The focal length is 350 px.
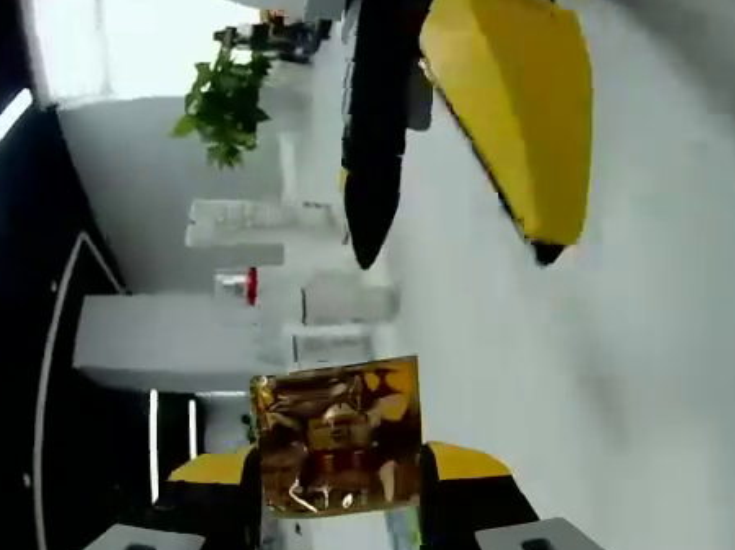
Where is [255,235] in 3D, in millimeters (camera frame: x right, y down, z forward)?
(-105, -38, 313)

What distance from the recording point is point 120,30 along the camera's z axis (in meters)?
1.31

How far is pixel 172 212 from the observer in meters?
2.67

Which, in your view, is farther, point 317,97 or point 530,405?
point 317,97

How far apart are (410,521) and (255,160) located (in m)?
2.62

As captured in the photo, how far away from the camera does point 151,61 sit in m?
1.58

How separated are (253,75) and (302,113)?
167 mm

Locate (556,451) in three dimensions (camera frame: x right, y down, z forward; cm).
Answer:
(8.7, 7.6, 12.4)

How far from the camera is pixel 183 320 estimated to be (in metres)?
2.59

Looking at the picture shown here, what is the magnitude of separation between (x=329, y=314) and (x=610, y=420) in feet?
0.75

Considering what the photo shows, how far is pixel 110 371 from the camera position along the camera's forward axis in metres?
2.28

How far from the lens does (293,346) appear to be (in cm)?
34.4

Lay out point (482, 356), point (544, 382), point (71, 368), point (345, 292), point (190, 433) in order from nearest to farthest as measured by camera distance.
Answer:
point (544, 382) < point (482, 356) < point (345, 292) < point (71, 368) < point (190, 433)

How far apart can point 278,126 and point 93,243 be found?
122.42 inches

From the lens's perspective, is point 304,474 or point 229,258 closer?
point 304,474

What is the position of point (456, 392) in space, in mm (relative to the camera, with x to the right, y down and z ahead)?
(58, 74, 208)

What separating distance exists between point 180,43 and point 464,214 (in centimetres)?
228.2

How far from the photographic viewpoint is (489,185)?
7.24 inches

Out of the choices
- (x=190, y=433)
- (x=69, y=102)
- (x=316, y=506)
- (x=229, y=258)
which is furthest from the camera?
(x=190, y=433)

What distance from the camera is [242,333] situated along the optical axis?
8.810 ft

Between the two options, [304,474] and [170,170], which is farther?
[170,170]

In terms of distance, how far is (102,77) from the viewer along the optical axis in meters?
1.52

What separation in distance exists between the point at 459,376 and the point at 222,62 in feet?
3.07
